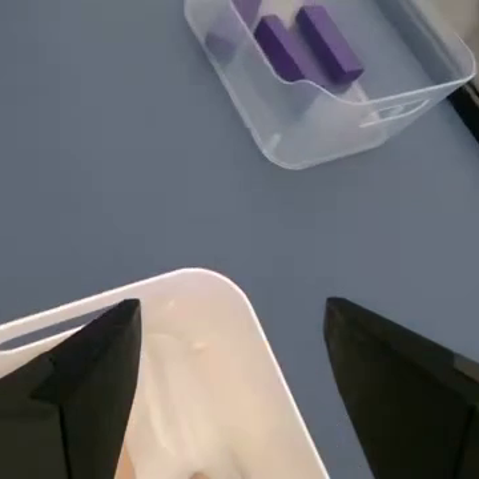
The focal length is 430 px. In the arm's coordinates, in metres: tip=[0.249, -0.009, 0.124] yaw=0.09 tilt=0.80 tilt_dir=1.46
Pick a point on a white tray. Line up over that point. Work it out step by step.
White tray: pixel (201, 300)
Where the gripper would land: (157, 377)
Gap right in the picture ≈ 0.010 m
Gap up in the picture ≈ 0.027 m
Picture right, in the arm's axes = (cos(yaw), sin(yaw)) = (cos(0.09), sin(0.09)) = (0.996, 0.090)
Picture up, in the arm's axes = (-sin(yaw), cos(yaw)) = (-0.090, 0.996)
Move = gap right * picture right + gap up * picture up = 0.010 * (0.996, 0.090) + 0.027 * (-0.090, 0.996) = (0.008, 0.028) m
New position = tip + move = (0.249, -0.009) + (0.008, 0.028) = (0.257, 0.019) m
Length of the move = sqrt(0.008^2 + 0.028^2) = 0.029 m
Lined up to begin with (within 0.02 m)? 0.029 >= 0.02, so no
